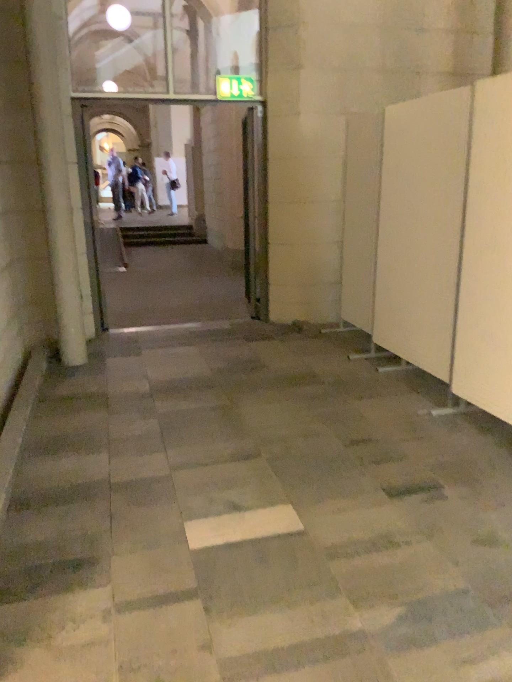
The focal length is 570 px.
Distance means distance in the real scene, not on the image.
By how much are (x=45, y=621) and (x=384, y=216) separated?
3.49 meters

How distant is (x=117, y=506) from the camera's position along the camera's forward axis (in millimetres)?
2625

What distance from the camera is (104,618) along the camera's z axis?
1.95 m

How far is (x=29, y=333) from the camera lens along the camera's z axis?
4.72 m

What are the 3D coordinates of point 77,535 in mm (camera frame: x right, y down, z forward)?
(-753, 858, 2414)

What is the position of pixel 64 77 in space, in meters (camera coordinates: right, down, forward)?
(-1.43, -1.92, 4.25)

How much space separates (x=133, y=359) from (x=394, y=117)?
276 centimetres

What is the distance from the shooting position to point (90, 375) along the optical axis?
4402 millimetres

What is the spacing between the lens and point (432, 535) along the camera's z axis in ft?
7.75

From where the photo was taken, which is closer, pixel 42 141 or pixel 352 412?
pixel 352 412

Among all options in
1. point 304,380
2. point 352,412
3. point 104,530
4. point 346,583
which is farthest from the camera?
point 304,380

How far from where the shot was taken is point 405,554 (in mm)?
2246

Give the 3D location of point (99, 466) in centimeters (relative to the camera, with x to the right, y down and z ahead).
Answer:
(-82, 70, 300)

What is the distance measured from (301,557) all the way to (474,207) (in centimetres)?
212

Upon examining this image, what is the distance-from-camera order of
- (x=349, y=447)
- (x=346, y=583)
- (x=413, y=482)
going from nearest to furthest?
(x=346, y=583)
(x=413, y=482)
(x=349, y=447)

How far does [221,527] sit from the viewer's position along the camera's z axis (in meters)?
2.45

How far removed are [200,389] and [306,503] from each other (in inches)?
64.2

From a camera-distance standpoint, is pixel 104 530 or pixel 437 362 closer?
pixel 104 530

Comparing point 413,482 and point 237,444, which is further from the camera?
point 237,444

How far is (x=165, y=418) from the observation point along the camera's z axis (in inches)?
141

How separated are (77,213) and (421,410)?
2.97 meters

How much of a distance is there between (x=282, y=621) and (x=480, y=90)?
2.77 m

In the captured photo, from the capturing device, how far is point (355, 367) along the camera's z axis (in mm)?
4449
